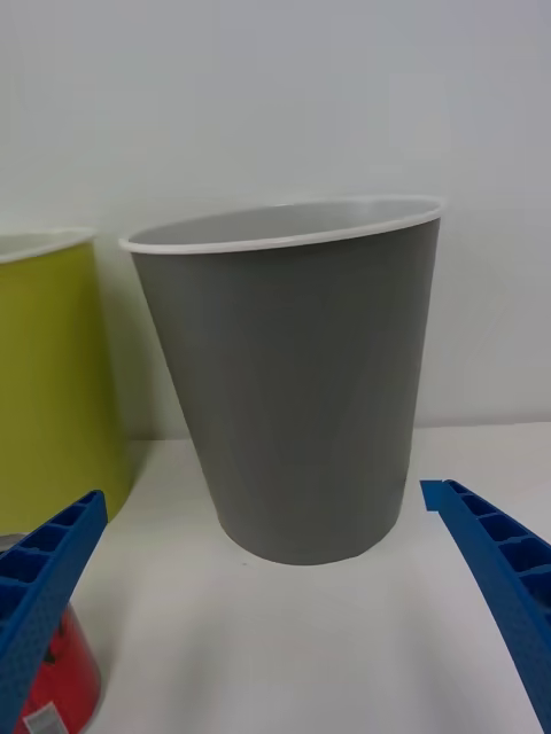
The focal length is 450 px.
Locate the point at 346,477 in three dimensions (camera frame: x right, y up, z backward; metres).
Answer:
(0.046, -0.069, -0.284)

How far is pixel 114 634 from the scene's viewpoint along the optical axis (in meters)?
0.283

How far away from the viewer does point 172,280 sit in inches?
9.11

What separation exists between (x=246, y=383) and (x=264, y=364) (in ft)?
0.057

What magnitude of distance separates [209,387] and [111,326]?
216 millimetres

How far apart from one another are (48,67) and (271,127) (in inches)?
6.83

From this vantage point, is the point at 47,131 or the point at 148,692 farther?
the point at 47,131

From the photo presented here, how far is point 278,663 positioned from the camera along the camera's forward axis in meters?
0.258

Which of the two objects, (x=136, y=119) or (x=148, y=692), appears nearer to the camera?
(x=148, y=692)

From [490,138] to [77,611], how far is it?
45.4 centimetres

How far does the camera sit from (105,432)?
0.363 m

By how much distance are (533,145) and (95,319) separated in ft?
1.174

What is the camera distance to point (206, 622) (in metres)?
0.285

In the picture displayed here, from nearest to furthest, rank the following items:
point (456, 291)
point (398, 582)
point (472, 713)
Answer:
point (472, 713) < point (398, 582) < point (456, 291)

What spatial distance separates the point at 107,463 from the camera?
37.0cm

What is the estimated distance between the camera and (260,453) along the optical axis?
275 millimetres

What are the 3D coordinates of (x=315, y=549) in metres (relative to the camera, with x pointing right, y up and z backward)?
(0.029, -0.126, -0.311)

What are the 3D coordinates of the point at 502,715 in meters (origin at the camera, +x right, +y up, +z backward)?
(0.114, -0.174, -0.224)

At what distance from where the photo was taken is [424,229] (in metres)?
0.230

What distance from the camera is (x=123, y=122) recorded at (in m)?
0.351

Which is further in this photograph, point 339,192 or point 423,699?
point 339,192

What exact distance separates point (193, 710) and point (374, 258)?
10.03 inches

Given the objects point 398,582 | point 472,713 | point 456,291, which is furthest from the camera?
point 456,291
